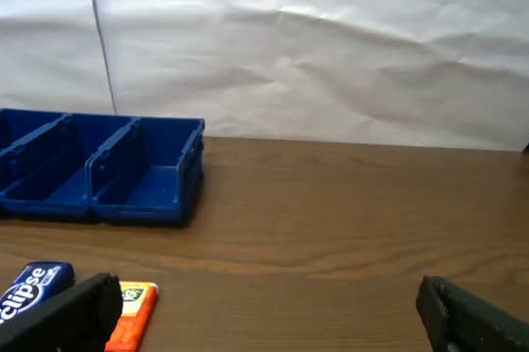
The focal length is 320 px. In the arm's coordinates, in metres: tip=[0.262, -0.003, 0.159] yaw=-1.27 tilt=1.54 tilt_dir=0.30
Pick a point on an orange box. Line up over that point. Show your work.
Orange box: pixel (136, 299)
Going straight down, the gripper lands: below the image
Offset right in the image ≈ -0.110 m
Offset up in the image ≈ 0.107 m
Image right, in the arm's axes = (cos(yaw), sin(yaw)) = (cos(-1.27), sin(-1.27)) = (0.296, -0.955)
Image up, in the arm's axes = (-sin(yaw), cos(yaw)) = (0.955, 0.296)
Move = offset right · image right + offset up · image up = -0.110 · (0.296, -0.955) + 0.107 · (0.955, 0.296) = (0.070, 0.137) m
New position = tip + move = (0.262, -0.003) + (0.070, 0.137) = (0.332, 0.134) m
Length of the move = √(0.070² + 0.137²) = 0.154 m
Lined up before moving (within 0.02 m)? 0.154 ≥ 0.02, so no
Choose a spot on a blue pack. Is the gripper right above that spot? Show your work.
Blue pack: pixel (24, 292)
Going straight down, the gripper lands: below the image
Offset right in the image ≈ -0.196 m
Offset up in the image ≈ 0.101 m
Image right, in the arm's axes = (cos(yaw), sin(yaw)) = (cos(-1.27), sin(-1.27)) = (0.296, -0.955)
Image up, in the arm's axes = (-sin(yaw), cos(yaw)) = (0.955, 0.296)
Move = offset right · image right + offset up · image up = -0.196 · (0.296, -0.955) + 0.101 · (0.955, 0.296) = (0.038, 0.217) m
New position = tip + move = (0.262, -0.003) + (0.038, 0.217) = (0.300, 0.214) m
Length of the move = √(0.038² + 0.217²) = 0.220 m
Lined up (within 0.02 m)? 0.220 ≥ 0.02, so no
